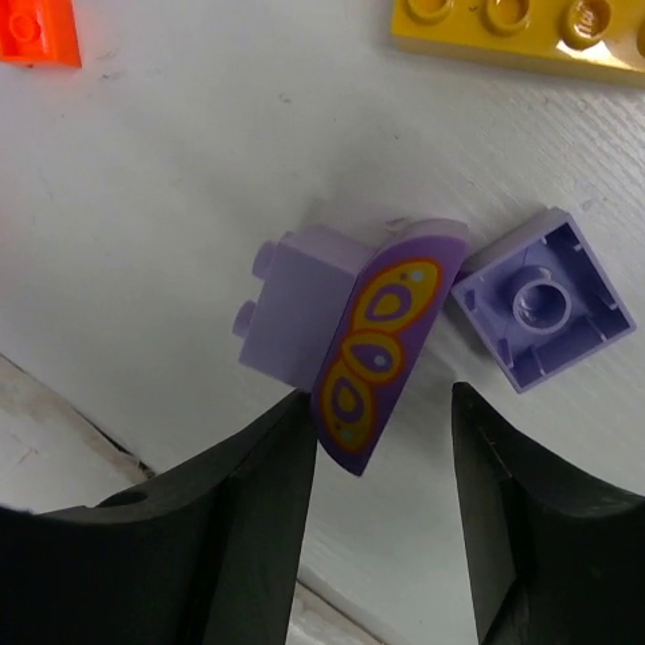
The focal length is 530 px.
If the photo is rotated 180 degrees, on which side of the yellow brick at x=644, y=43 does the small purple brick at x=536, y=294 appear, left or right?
right
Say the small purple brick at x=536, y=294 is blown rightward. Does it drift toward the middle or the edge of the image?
the edge
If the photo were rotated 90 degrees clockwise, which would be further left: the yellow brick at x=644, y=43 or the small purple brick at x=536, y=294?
the small purple brick
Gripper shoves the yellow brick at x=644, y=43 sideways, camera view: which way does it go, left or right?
right
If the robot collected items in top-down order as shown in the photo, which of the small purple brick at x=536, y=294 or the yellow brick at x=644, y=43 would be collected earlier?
the yellow brick
